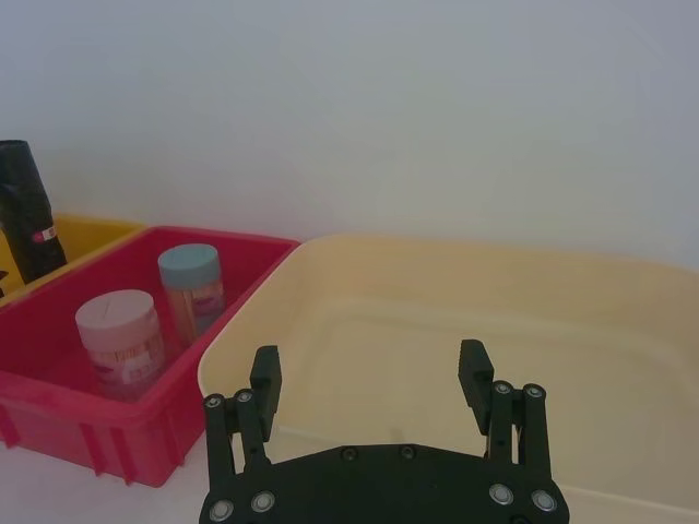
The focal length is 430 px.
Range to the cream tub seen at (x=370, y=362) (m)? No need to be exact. 0.37 meters
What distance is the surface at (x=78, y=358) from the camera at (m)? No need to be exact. 0.36 meters
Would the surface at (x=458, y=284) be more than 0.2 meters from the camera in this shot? Yep
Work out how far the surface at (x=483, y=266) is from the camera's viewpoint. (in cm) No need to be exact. 39 centimeters
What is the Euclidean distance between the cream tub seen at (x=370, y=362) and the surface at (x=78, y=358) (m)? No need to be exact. 0.25 meters
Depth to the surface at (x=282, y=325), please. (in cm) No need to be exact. 36 centimeters
